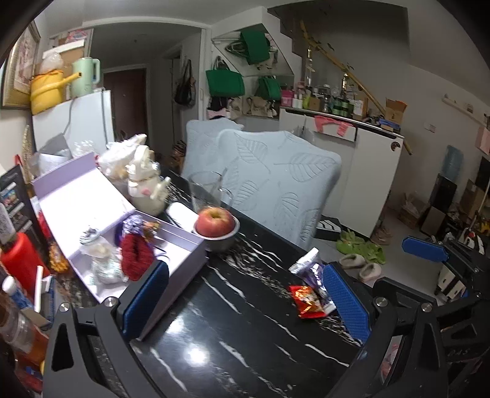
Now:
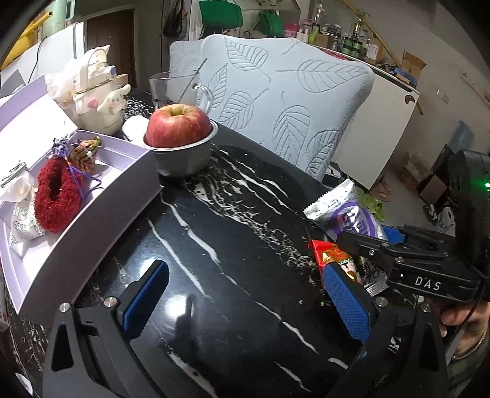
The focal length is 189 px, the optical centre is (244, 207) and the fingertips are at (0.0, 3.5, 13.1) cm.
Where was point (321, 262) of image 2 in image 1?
[295, 297]
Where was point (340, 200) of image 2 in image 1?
[309, 261]
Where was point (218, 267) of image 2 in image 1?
[244, 299]
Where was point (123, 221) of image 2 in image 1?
[187, 277]
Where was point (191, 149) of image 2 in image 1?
[226, 238]
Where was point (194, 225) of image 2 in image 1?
[229, 279]
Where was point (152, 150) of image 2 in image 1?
[203, 238]
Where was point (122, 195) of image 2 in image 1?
[189, 264]
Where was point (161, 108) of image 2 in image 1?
[204, 210]
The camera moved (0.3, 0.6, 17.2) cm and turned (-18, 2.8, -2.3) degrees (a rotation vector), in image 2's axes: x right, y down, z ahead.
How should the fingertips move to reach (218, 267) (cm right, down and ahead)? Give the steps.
In image 1: (244, 299)
Lens distortion: too large to triangulate
Estimated depth ≈ 16.2 cm
Right of the camera ≈ -2.3 cm
Down from the camera ≈ 5.4 cm
From the fingertips = (right, down, depth) - fingertips = (-2.3, 5.4, 16.2) - (0.0, 3.5, 13.1) = (-2.3, 1.9, 3.1) cm
Would the fingertips close on that exact spot? no
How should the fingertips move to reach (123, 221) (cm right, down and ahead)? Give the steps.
In image 1: (187, 277)
Lens distortion: too large to triangulate
Estimated depth ≈ 16.7 cm
Right of the camera ≈ -12.5 cm
Down from the camera ≈ 1.5 cm
From the fingertips = (right, down, depth) - fingertips = (-12.5, 1.5, 16.7) - (0.0, 3.5, 13.1) = (-12.5, -2.0, 3.6) cm
Would the fingertips close on that exact spot? no
